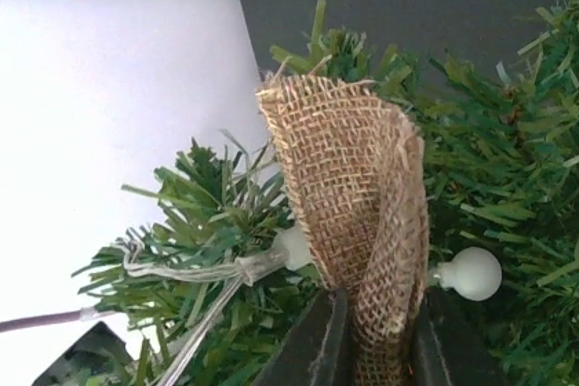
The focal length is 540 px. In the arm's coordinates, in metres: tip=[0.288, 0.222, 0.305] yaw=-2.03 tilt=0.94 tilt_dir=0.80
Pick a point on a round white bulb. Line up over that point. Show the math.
Round white bulb: at (473, 273)
Spot straight below the gripper: (381, 314)
Gap right in the image ≈ -0.031 m (as if seen from straight overhead; perspective puts the point's pixel right of the landing spot)
Gap up in the image ≈ -0.022 m (as if seen from straight overhead; perspective puts the point's pixel above the landing spot)
Image right, in the arm's axes = (cos(yaw), sin(yaw)) = (cos(-2.03), sin(-2.03)) = (-0.443, -0.896)
Image up, in the arm's axes = (-sin(yaw), cos(yaw)) = (0.896, -0.443)
Move = gap right * image right + gap up * image up = -0.031 * (-0.443, -0.896) + (-0.022) * (0.896, -0.443) = (-0.006, 0.038) m
Target = tip + move = (0.288, 0.222) + (-0.006, 0.038) = (0.282, 0.260) m
Distance to move = sqrt((-0.006)^2 + 0.038^2) = 0.038 m
Lined up before moving (within 0.02 m)? 0.038 >= 0.02, so no
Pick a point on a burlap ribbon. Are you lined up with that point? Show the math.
Burlap ribbon: at (348, 146)
Spot straight below the gripper: (381, 314)
Gap right in the image ≈ -0.016 m
Gap up in the image ≈ 0.026 m
Image right, in the arm's axes = (cos(yaw), sin(yaw)) = (cos(-2.03), sin(-2.03)) = (-0.443, -0.896)
Image up, in the arm's axes = (-sin(yaw), cos(yaw)) = (0.896, -0.443)
Move = gap right * image right + gap up * image up = -0.016 * (-0.443, -0.896) + 0.026 * (0.896, -0.443) = (0.030, 0.003) m
Target = tip + move = (0.288, 0.222) + (0.030, 0.003) = (0.318, 0.225) m
Distance to move = sqrt(0.030^2 + 0.003^2) = 0.030 m
Lined up (within 0.02 m)? 0.030 >= 0.02, so no
